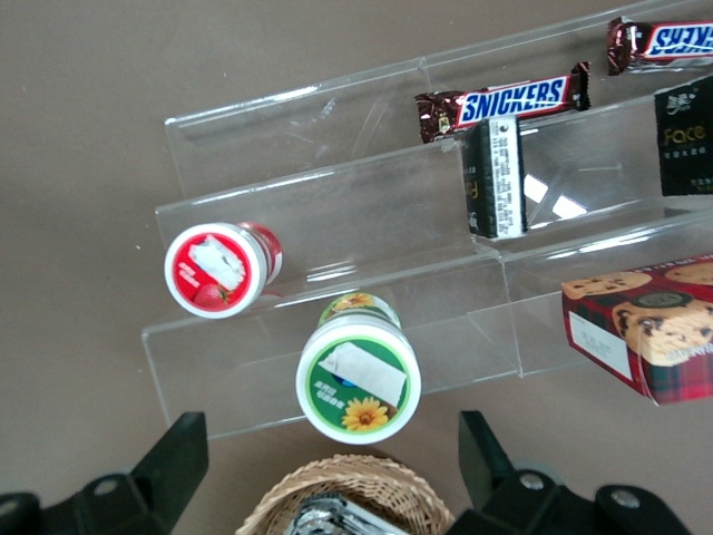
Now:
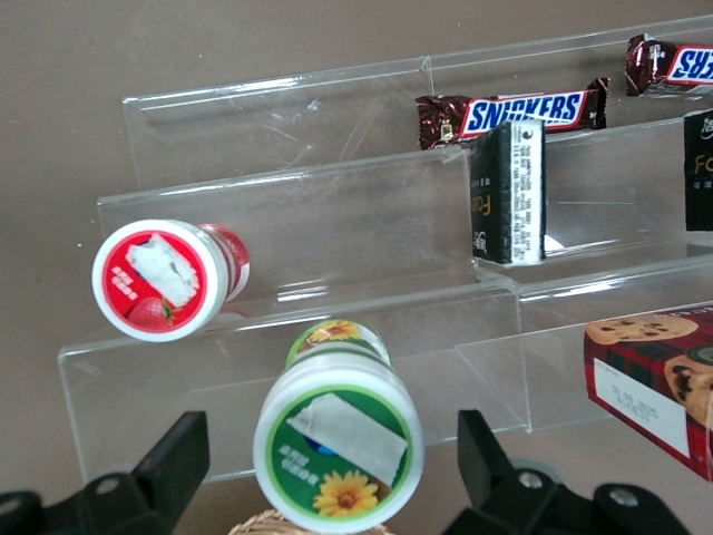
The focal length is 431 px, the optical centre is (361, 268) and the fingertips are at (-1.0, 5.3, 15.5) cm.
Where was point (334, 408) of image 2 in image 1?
[351, 352]
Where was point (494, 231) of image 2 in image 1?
[482, 211]
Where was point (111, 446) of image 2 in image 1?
[188, 404]
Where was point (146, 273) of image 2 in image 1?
[205, 266]
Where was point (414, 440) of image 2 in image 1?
[411, 373]
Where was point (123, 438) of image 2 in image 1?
[196, 396]
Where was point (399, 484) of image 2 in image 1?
[402, 405]
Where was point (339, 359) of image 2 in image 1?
[354, 318]
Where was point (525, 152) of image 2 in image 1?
[503, 143]
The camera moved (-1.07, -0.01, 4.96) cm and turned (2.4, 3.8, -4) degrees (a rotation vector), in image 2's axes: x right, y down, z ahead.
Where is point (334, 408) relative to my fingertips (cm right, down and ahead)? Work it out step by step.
Match in image 1: (351, 352)
Lens distortion: small
Corrected for the turn = (351, 352) rotated by (-2.4, -3.8, 4) degrees = (316, 369)
Disparity in y = 369 - 408 = -39 px
Pixels from centre = 369 - 268 = 101 px
Depth = (focal length * move down - pixels from centre * move ahead) / disparity = (431 * (-0.01) - 101 * 4.96) / (-39) = (-4.31 - 500.96) / (-39) = -505.27 / (-39) = 13.0 cm
Right of the camera = (x - centre x) * depth / focal length = (334 - 361) * 13.0 / 431 = -0.8 cm
Down from the camera = (y - centre y) * depth / focal length = (408 - 268) * 13.0 / 431 = 4.2 cm
From the fingertips = (right, down, depth) - fingertips = (-0.8, 4.2, 13.0) - (-1.0, 5.3, 15.5) = (0.2, -1.1, -2.5) cm
Between the fingers? maybe
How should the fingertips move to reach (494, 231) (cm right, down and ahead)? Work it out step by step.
Match in image 1: (482, 211)
Lens distortion: small
Corrected for the turn = (482, 211) rotated by (-2.4, -3.8, 4) degrees = (454, 237)
Disparity in x = 454 - 494 = -40 px
Pixels from centre = 454 - 361 = 93 px
Depth = (focal length * move right - pixels from centre * move ahead) / disparity = (431 * (-1.07) - 93 * 4.96) / (-40) = (-461.17 - 461.28) / (-40) = -922.45 / (-40) = 23.1 cm
Right of the camera = (x - centre x) * depth / focal length = (494 - 361) * 23.1 / 431 = 7.1 cm
Down from the camera = (y - centre y) * depth / focal length = (231 - 268) * 23.1 / 431 = -2.0 cm
From the fingertips = (right, down, depth) - fingertips = (7.1, -2.0, 23.1) - (-1.0, 5.3, 15.5) = (8.1, -7.3, 7.6) cm
Between the fingers? no
